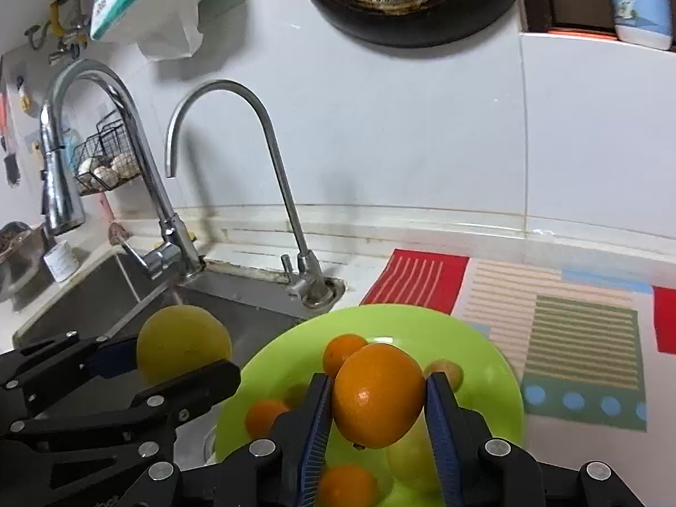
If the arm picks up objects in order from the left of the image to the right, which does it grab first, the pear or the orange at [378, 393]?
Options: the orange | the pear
the pear

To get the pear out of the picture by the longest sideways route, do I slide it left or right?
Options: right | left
right

